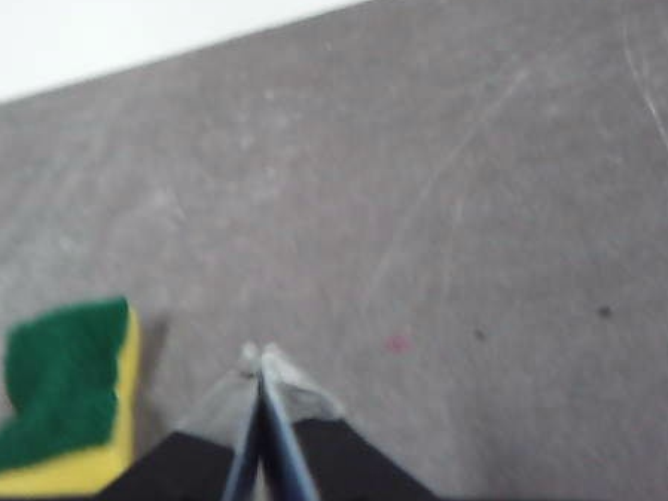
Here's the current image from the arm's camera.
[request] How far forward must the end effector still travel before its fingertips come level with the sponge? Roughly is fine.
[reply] 11 centimetres in the pointing direction.
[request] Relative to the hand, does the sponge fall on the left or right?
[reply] Should be left.
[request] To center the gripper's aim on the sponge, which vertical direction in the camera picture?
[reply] Go down.
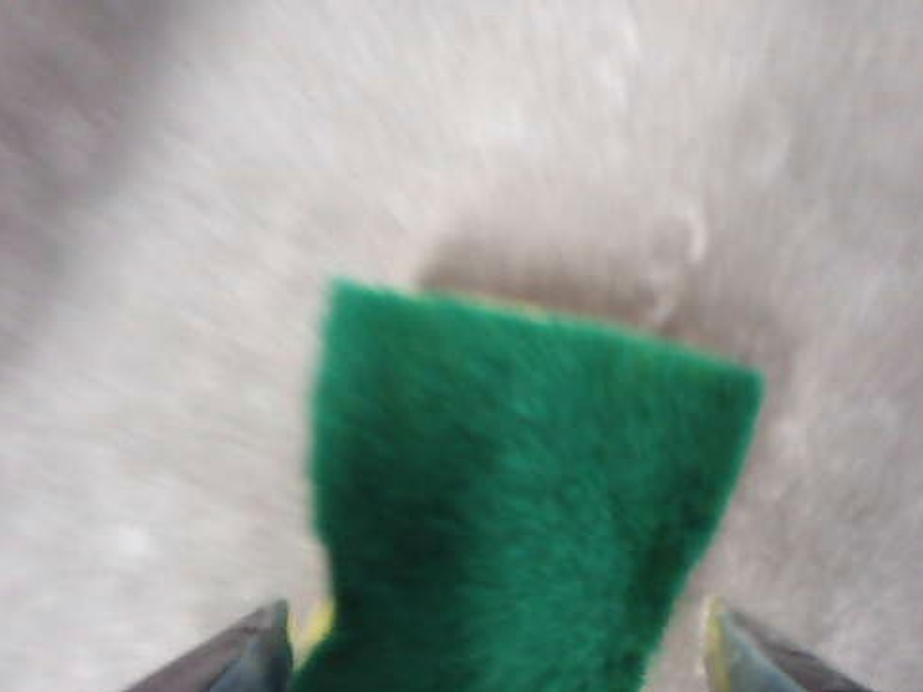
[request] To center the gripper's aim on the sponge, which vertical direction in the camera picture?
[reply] Go up.
